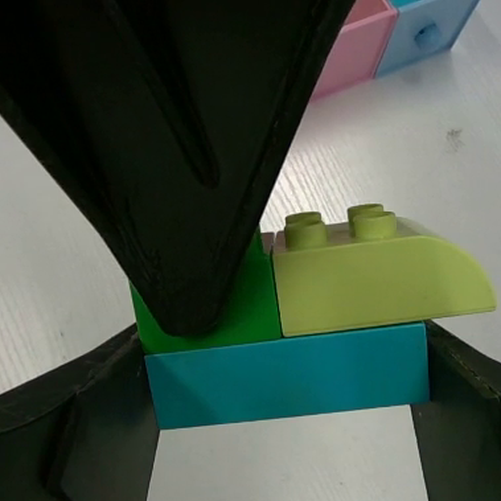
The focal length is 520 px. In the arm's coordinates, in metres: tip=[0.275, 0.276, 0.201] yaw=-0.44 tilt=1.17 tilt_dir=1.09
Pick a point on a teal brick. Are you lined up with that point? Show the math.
Teal brick: at (284, 380)
Where the gripper would land if lowered straight down: (286, 324)
Offset right in the image ≈ -0.003 m
Offset up in the image ≈ -0.017 m
Image right, in the arm's axes = (cos(yaw), sin(yaw)) = (cos(-0.44), sin(-0.44)) = (0.905, -0.426)
Image up, in the arm's axes = (-sin(yaw), cos(yaw)) = (0.426, 0.905)
Move = offset right × image right + offset up × image up = -0.003 × (0.905, -0.426) + (-0.017) × (0.426, 0.905) = (-0.010, -0.014) m
New position = tip + move = (0.275, 0.276) + (-0.010, -0.014) = (0.265, 0.262) m
Length of the move = √((-0.010)² + (-0.014)²) = 0.017 m
Lined up (within 0.02 m)? 0.017 < 0.02, so yes
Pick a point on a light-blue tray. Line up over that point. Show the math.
Light-blue tray: at (435, 9)
Where the gripper would land if lowered straight down: (286, 324)
Offset right in the image ≈ 0.112 m
Offset up in the image ≈ 0.242 m
Image right, in the arm's axes = (cos(yaw), sin(yaw)) = (cos(-0.44), sin(-0.44)) = (0.905, -0.426)
Image up, in the arm's axes = (-sin(yaw), cos(yaw)) = (0.426, 0.905)
Move = offset right × image right + offset up × image up = 0.112 × (0.905, -0.426) + 0.242 × (0.426, 0.905) = (0.204, 0.171) m
New position = tip + move = (0.275, 0.276) + (0.204, 0.171) = (0.479, 0.447) m
Length of the move = √(0.204² + 0.171²) = 0.266 m
Lined up already (within 0.02 m)? 0.266 ≥ 0.02, so no
